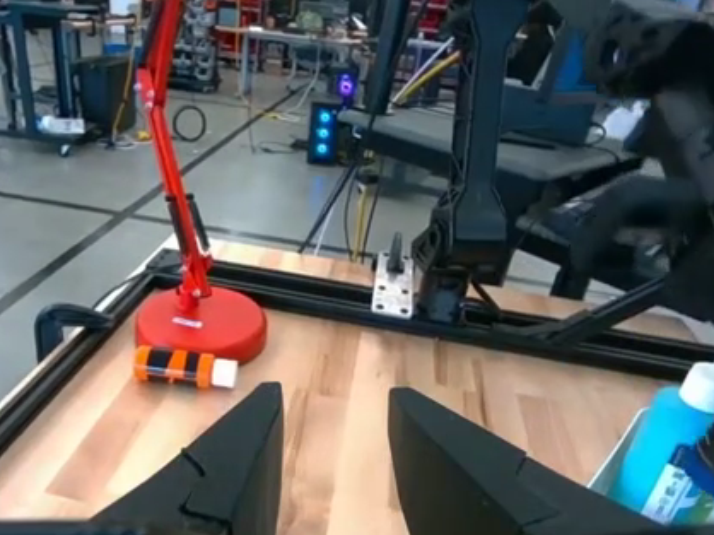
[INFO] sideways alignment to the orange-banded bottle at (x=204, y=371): 3.6 in left.
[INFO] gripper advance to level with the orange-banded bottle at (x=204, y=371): 15.3 in.
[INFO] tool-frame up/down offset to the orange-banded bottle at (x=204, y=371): 7.2 in down.
